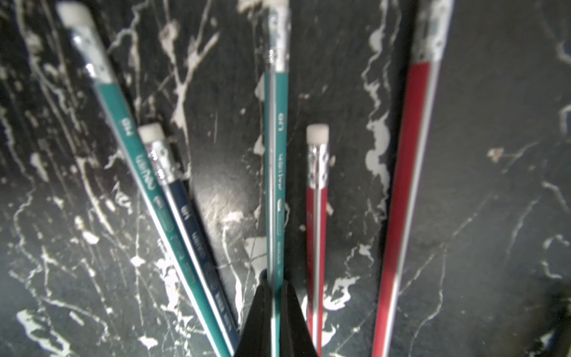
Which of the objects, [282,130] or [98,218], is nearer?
[282,130]

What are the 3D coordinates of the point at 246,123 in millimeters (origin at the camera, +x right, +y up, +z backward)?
(-11, 19, -69)

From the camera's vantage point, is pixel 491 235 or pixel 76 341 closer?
pixel 491 235

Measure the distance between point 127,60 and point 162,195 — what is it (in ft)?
0.143

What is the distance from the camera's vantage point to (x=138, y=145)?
70mm

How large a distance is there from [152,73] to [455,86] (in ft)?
0.315

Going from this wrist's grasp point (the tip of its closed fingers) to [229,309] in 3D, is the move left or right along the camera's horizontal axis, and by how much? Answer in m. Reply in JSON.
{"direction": "left", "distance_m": 0.026}

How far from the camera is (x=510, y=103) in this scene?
0.062 metres

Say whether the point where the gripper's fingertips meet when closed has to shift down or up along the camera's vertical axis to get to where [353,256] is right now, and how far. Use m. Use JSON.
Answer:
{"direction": "up", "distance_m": 0.020}

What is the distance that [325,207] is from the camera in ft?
0.247

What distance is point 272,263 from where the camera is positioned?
83 mm

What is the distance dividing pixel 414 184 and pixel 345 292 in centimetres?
5.8

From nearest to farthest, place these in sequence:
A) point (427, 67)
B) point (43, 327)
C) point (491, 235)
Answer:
point (427, 67) < point (491, 235) < point (43, 327)

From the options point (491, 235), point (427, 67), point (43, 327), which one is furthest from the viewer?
point (43, 327)

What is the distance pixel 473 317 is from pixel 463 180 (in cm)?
7.2

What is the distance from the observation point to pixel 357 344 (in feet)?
0.360

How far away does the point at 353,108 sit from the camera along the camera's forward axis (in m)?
0.065

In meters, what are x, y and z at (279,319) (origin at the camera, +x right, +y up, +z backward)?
(0.001, -0.046, -0.071)

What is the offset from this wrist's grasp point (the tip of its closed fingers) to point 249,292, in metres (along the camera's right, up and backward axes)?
(-0.015, -0.002, -0.005)

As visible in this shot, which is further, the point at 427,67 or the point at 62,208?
the point at 62,208

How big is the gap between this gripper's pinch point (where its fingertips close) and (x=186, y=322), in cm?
6.0

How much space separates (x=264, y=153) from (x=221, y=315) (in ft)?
0.266

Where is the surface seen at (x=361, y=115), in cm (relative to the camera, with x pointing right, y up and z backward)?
(2.8, 2.0, -6.6)

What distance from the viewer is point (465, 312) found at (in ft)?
0.313

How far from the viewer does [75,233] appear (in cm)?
9.4

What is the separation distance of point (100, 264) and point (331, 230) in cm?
11.5

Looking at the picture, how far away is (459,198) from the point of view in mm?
74
